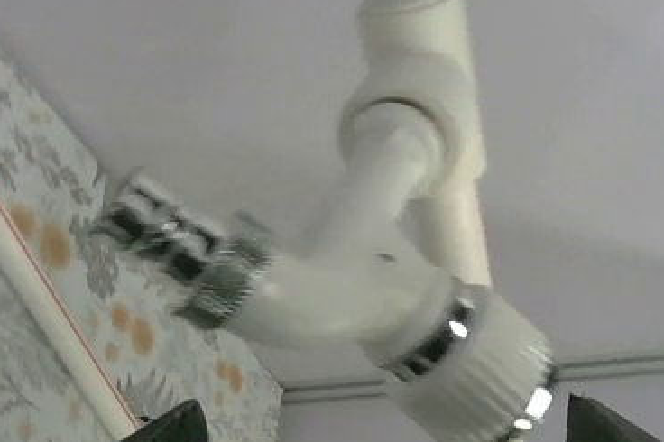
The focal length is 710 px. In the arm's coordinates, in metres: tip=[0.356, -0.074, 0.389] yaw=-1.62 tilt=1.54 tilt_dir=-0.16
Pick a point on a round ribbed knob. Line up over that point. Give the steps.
Round ribbed knob: at (475, 368)
Where the gripper would land: left of the picture
Error right in the picture ≈ 0.014 m
Error up in the picture ≈ 0.018 m
Picture right, in the arm's axes = (cos(yaw), sin(yaw)) = (cos(-1.62), sin(-1.62)) = (-0.049, -0.999)
Picture up, in the arm's axes = (-sin(yaw), cos(yaw)) = (0.999, -0.049)
Move = error right * picture right + error up * picture up = 0.014 * (-0.049, -0.999) + 0.018 * (0.999, -0.049) = (0.017, -0.015) m
New position = tip + move = (0.356, -0.074) + (0.017, -0.015) = (0.373, -0.089) m
Length of the move = sqrt(0.017^2 + (-0.015)^2) = 0.023 m
Lined up already (within 0.02 m)? 0.023 >= 0.02, so no
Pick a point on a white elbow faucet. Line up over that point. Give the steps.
White elbow faucet: at (370, 278)
Where the gripper would land: left of the picture
Error right in the picture ≈ -0.010 m (measured parallel to the ground, though from here the point appears right of the landing spot)
Error up in the picture ≈ 0.029 m
Picture right, in the arm's axes = (cos(yaw), sin(yaw)) = (cos(-1.62), sin(-1.62)) = (-0.049, -0.999)
Picture up, in the arm's axes = (-sin(yaw), cos(yaw)) = (0.999, -0.049)
Move = error right * picture right + error up * picture up = -0.010 * (-0.049, -0.999) + 0.029 * (0.999, -0.049) = (0.029, 0.009) m
New position = tip + move = (0.356, -0.074) + (0.029, 0.009) = (0.385, -0.065) m
Length of the move = sqrt(0.029^2 + 0.009^2) = 0.030 m
Lined up already (within 0.02 m)? 0.030 >= 0.02, so no
